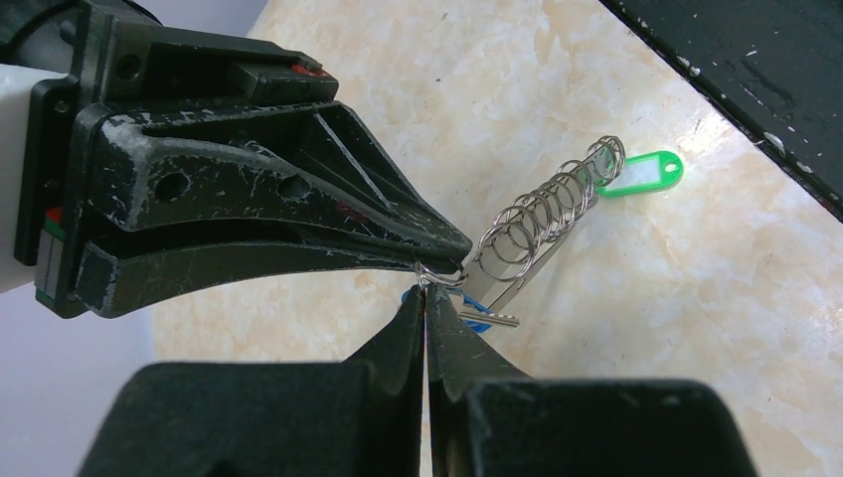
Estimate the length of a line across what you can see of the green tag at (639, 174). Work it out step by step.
Real span ≈ 2.1 cm
Opposite edges: (635, 157), (643, 192)
Span in pixels = sqrt((643 - 635)^2 + (192 - 157)^2) = 36 px
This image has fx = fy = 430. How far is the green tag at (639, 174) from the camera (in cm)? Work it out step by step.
Distance from the camera = focal length * real span / span in pixels = 430 * 2.1 / 36 = 25.1 cm
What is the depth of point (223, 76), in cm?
13.0
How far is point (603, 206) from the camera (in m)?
0.264
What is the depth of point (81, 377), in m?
0.582
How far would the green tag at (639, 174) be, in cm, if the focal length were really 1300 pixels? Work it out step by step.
Distance from the camera = focal length * real span / span in pixels = 1300 * 2.1 / 36 = 75.8 cm
